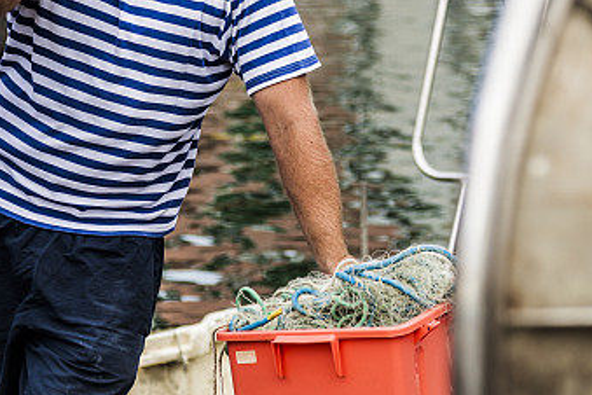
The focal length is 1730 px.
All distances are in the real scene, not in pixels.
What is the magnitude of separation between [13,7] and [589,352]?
2.06 m

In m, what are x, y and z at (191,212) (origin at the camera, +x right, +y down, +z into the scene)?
(-0.61, 0.09, 10.27)

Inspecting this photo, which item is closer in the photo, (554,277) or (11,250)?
(554,277)

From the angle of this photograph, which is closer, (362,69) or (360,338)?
(360,338)

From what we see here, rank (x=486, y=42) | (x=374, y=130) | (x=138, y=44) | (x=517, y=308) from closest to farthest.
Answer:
(x=517, y=308), (x=138, y=44), (x=374, y=130), (x=486, y=42)

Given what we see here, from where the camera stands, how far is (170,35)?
12.1 ft

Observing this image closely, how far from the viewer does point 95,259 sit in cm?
375

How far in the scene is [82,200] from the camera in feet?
12.3

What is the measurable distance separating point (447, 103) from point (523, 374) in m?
10.9

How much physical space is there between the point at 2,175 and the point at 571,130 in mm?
2075

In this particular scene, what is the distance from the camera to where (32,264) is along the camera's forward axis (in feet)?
12.4

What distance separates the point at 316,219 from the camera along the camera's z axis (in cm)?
381

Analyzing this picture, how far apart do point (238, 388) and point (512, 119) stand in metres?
2.25

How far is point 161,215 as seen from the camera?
383cm

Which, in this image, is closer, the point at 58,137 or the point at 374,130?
the point at 58,137

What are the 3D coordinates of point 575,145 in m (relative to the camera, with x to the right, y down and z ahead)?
(0.32, -0.06, 1.94)

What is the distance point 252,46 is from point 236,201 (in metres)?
6.74

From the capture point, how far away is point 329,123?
1209cm

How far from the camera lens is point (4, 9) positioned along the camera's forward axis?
11.8 ft

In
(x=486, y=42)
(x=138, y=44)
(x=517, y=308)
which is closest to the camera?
(x=517, y=308)

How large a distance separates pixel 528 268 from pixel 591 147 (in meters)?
0.17

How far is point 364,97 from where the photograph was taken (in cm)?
1286

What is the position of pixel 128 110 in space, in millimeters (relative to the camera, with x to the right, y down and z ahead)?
(-353, -183, 3707)
